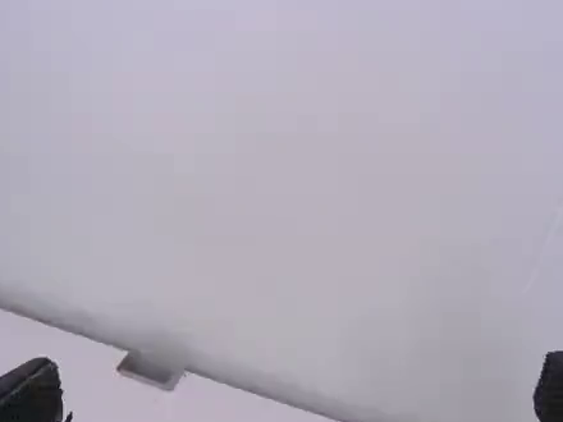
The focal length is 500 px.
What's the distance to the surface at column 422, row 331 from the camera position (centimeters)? 47cm
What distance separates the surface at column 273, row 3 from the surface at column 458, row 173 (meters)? 0.20m
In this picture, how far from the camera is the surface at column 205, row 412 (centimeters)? 50cm
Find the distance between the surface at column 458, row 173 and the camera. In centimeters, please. 40cm
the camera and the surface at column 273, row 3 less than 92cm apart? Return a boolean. True
